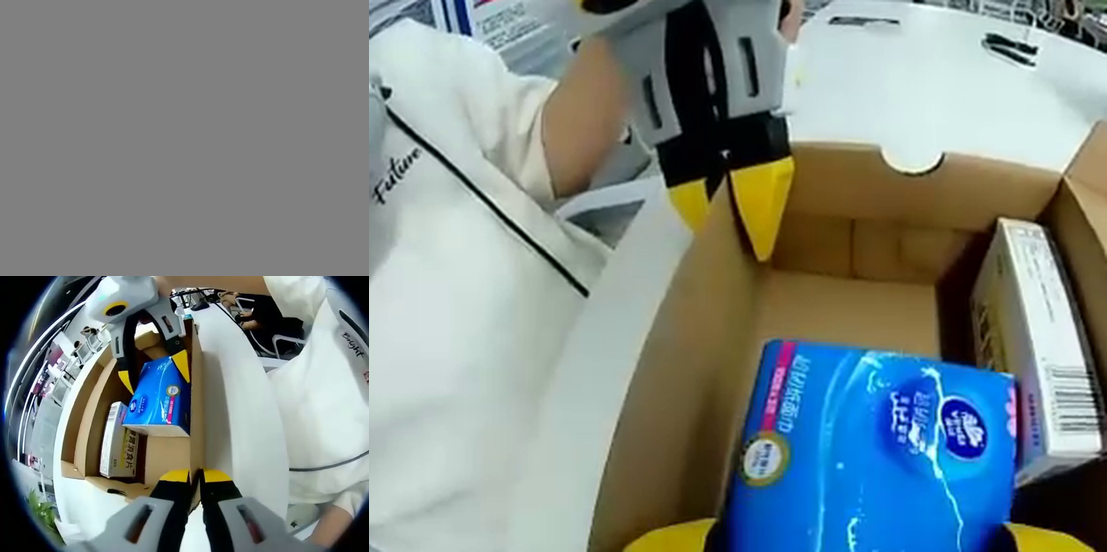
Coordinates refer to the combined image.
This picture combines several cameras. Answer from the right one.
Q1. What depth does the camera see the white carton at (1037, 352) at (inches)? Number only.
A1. 4.3

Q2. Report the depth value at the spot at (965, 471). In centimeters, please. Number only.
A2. 9.4

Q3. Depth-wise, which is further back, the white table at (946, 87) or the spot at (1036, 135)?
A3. white table at (946, 87)

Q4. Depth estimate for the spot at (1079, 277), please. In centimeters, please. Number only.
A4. 12.1

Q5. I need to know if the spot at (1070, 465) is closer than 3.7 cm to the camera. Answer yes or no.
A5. no

